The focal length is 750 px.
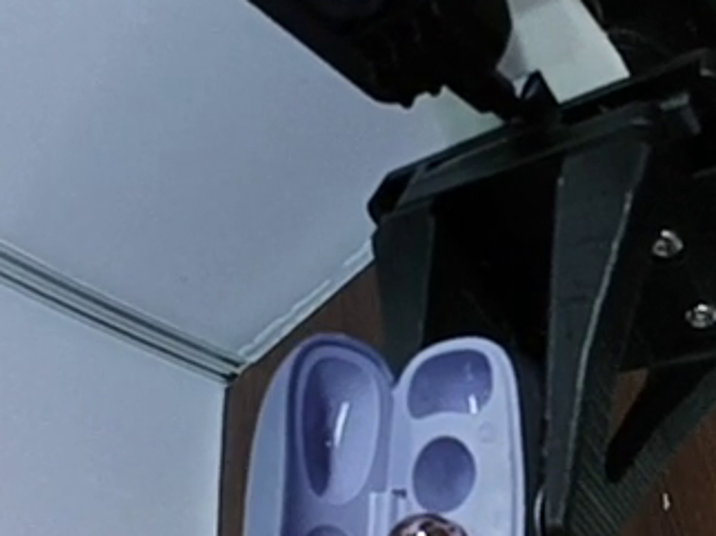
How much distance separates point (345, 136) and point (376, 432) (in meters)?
0.62

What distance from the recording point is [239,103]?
70.3 cm

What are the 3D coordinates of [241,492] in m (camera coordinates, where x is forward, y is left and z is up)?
(0.785, 0.130, -0.242)

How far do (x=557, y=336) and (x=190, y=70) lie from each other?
612 mm

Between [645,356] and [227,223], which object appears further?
[227,223]

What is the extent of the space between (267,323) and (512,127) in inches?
30.51

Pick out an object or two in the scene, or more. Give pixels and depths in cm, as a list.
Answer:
- purple case (343, 474): 12.9 cm

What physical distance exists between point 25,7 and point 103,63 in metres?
0.09

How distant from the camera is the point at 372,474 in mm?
130

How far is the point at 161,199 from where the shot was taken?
788 millimetres

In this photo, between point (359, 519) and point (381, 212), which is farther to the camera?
point (381, 212)

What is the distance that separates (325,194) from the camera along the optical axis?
0.78 m

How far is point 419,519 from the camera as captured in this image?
11.5 centimetres

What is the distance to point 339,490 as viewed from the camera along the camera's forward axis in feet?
0.42

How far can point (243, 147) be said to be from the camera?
2.426 feet

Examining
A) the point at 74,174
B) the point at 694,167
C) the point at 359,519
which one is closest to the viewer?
the point at 359,519

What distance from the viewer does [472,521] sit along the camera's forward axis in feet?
0.37

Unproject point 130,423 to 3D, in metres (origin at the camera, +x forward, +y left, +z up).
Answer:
(0.839, 0.267, -0.182)
